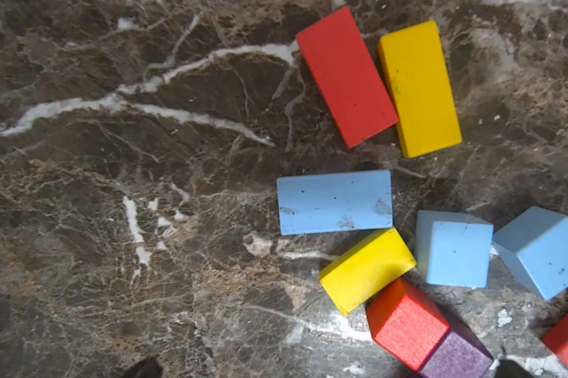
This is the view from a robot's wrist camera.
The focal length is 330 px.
Input: What's the physical length of the light blue bar located at (324, 203)? (in centimeters)
Output: 5.9 cm
Input: please estimate depth for the yellow bar located at (410, 49)
(in centimeters)
Output: 16.6 cm
Input: Tell me the width of the red bar located at (331, 43) in the real world. (in centimeters)
Output: 3.0 cm
Input: How far does the red bar located at (331, 43) lie from the point of view of this shot? (in centimeters)
Output: 16.5 cm
Input: Give your best guess for how wide the light blue bar located at (324, 203) is. (in centimeters)
Output: 2.8 cm
Input: From this photo, how wide is the yellow bar located at (410, 49)? (in centimeters)
Output: 2.9 cm
